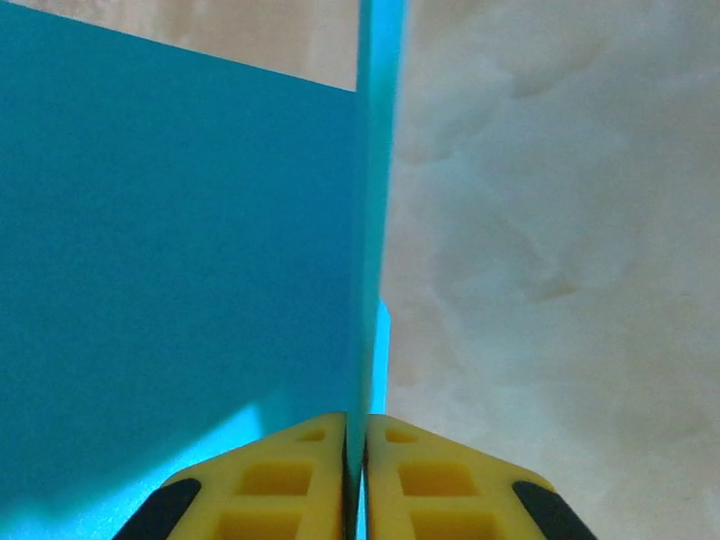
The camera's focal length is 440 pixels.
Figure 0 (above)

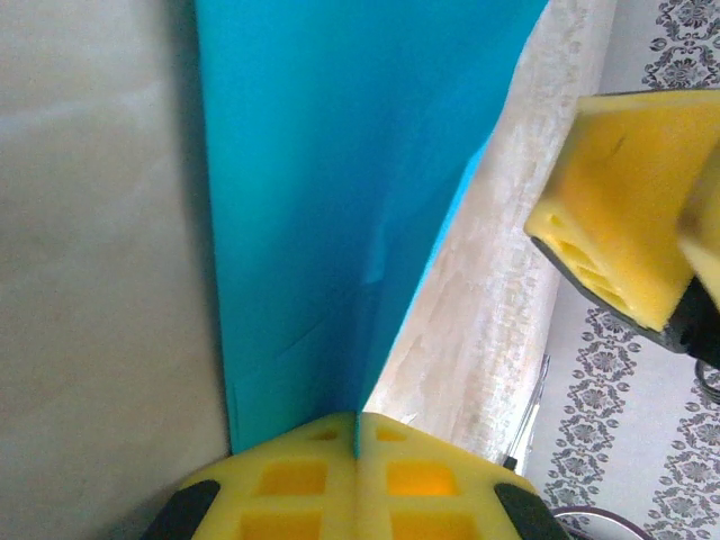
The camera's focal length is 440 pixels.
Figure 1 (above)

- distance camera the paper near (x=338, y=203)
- Somewhere near 75 millimeters.
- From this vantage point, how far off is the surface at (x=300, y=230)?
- 70 millimeters, roughly.
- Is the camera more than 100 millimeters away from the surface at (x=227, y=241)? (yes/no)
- No.
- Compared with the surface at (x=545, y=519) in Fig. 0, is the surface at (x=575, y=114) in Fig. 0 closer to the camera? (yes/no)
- No.
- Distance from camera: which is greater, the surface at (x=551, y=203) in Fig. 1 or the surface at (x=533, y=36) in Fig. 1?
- Looks like the surface at (x=533, y=36) in Fig. 1.
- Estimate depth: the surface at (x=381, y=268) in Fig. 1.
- I'd say 86 millimeters.
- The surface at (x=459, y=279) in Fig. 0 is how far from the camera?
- The camera is 117 millimeters from the surface at (x=459, y=279) in Fig. 0.
